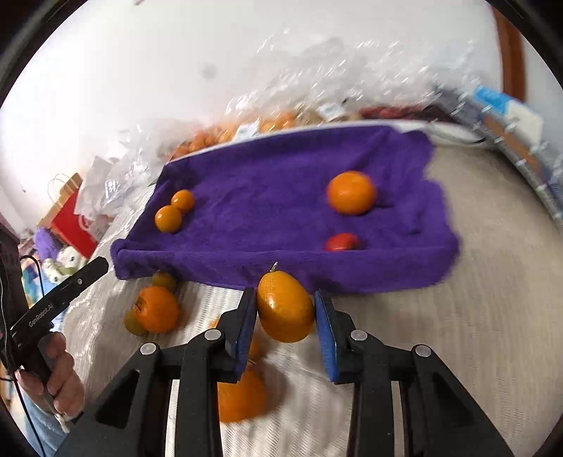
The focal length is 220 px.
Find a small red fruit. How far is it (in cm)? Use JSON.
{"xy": [343, 242], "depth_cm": 14.7}
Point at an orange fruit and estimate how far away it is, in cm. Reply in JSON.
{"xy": [350, 192], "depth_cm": 17.0}
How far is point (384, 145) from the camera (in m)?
0.22
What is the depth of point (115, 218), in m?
0.37
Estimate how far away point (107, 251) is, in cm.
29.4
